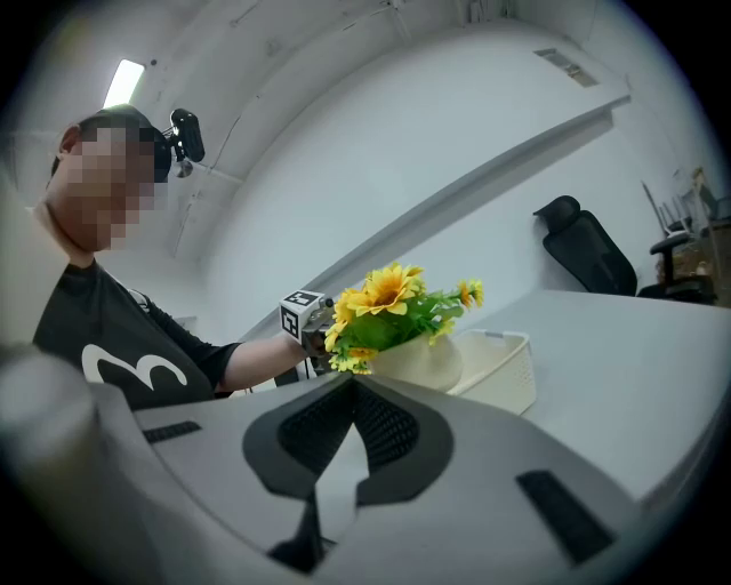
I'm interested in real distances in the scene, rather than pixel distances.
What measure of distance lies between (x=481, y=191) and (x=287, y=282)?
143.0 cm

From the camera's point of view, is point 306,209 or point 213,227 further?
point 213,227

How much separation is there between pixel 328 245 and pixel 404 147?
76.7 cm

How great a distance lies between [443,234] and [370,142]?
768 mm

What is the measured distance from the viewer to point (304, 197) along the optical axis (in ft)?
3.78

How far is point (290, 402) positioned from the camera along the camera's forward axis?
0.07m

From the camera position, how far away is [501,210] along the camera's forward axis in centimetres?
76.6

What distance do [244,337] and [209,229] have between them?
159.2cm

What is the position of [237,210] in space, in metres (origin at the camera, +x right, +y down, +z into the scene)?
(-1.352, -0.892, 1.556)

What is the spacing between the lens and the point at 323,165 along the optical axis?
1072 millimetres

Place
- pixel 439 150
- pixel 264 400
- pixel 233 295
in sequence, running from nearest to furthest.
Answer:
pixel 264 400, pixel 439 150, pixel 233 295

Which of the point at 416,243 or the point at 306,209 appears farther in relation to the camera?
the point at 306,209

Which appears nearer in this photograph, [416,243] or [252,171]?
[416,243]

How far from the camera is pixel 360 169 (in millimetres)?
962

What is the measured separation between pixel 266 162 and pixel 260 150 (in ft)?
0.74

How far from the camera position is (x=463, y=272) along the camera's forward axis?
0.89 meters

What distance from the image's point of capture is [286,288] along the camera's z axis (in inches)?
49.34

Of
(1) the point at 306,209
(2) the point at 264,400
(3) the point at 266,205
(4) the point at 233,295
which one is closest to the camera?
(2) the point at 264,400

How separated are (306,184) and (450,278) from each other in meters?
1.19

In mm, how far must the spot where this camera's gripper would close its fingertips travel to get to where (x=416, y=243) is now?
1008

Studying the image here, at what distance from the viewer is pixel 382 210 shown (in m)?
0.92

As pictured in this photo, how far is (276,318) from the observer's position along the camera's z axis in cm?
150.2

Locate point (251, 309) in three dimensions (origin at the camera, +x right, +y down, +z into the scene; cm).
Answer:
(-101.9, 15.9, 146.6)

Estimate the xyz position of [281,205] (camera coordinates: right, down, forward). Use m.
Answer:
(-0.644, -0.711, 1.254)

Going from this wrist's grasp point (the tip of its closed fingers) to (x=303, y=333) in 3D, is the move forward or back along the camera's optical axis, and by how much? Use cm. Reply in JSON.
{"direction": "forward", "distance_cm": 17.0}

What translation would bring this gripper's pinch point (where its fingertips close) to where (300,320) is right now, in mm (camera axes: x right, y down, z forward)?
(-91, -6, 169)

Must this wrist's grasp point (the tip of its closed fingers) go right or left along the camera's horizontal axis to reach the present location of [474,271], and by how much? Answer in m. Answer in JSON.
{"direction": "right", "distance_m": 0.647}
